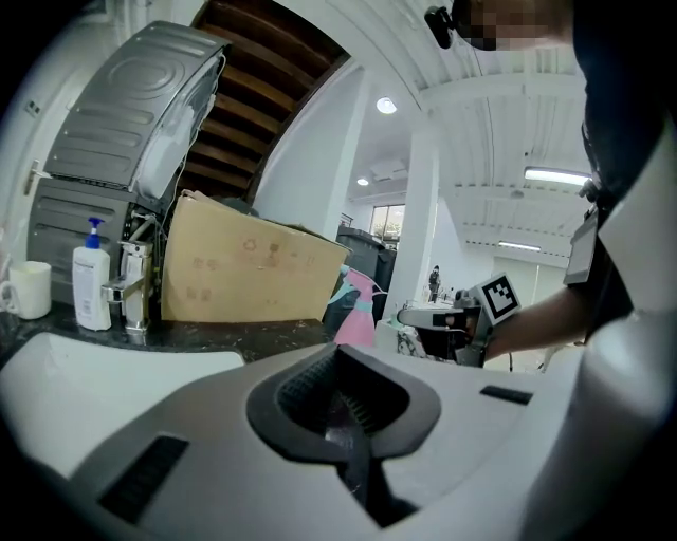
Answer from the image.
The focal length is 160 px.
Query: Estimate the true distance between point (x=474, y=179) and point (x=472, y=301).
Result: about 316.9 centimeters
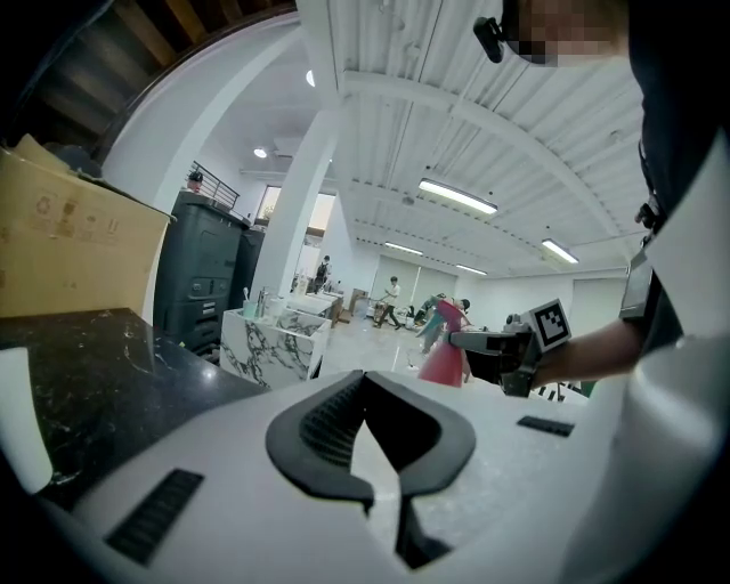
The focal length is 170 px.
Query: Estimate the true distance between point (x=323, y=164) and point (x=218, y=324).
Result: about 152.7 centimeters
